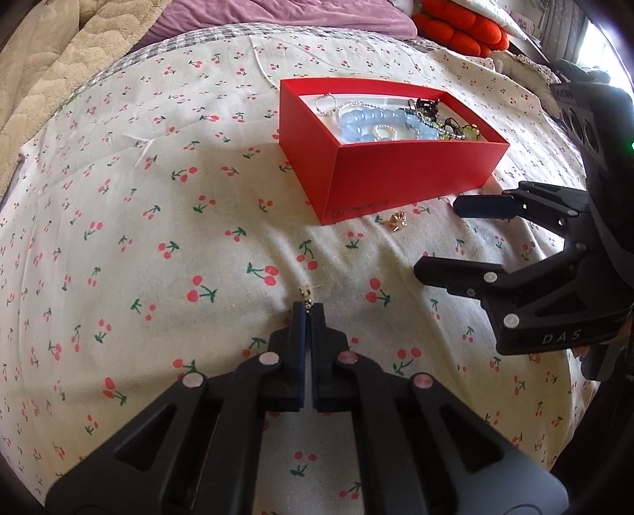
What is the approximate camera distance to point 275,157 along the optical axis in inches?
6.90

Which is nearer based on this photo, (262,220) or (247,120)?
(262,220)

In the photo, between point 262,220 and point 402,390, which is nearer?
point 402,390

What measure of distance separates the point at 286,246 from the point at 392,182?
7.3 centimetres

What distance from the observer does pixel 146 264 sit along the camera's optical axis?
0.113 metres

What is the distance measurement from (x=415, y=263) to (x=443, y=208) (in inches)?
2.55

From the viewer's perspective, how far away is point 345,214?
14.6cm

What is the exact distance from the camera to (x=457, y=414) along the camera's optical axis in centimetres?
4.7

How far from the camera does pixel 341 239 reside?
0.143 metres

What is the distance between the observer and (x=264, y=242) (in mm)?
134

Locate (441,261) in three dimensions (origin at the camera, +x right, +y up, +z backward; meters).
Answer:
(0.074, -0.006, -0.118)

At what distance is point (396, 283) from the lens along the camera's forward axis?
0.132 meters

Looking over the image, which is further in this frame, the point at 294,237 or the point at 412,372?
the point at 294,237

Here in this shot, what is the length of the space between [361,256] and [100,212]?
7.22 inches

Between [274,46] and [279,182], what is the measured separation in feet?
0.838

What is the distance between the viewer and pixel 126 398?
0.079 meters

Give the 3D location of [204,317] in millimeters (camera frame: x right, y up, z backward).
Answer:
(-48, -32, -106)
